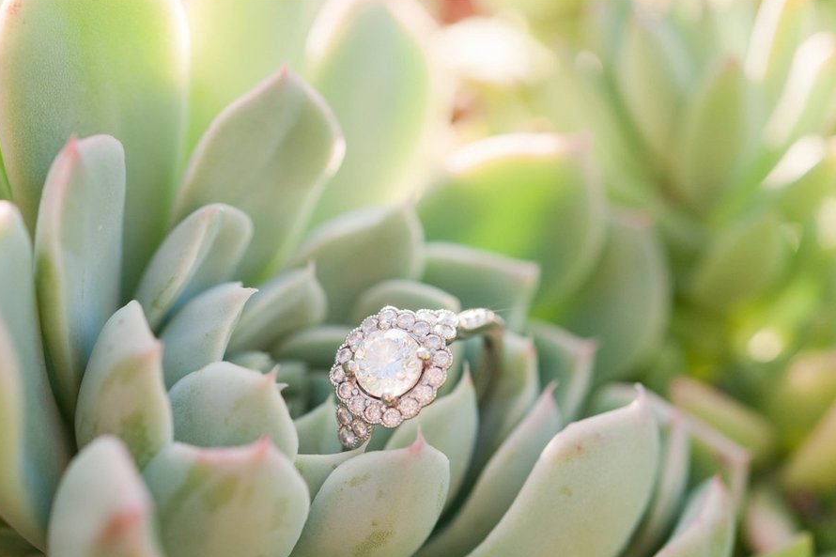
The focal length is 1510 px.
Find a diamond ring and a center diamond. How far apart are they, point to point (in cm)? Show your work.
Diamond ring: pixel (400, 365), depth ≈ 13.6 cm
Center diamond: pixel (388, 363), depth ≈ 13.5 cm
Gap across the image ≈ 0.1 cm
Depth gap = 13.6 − 13.5 = 0.1 cm
Total distance = √(gap across the image² + depth gap²) = √(0.1² + 0.1²) = 0.1 cm
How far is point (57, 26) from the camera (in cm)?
13.0
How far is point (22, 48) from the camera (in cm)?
12.6
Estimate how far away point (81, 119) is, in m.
0.133
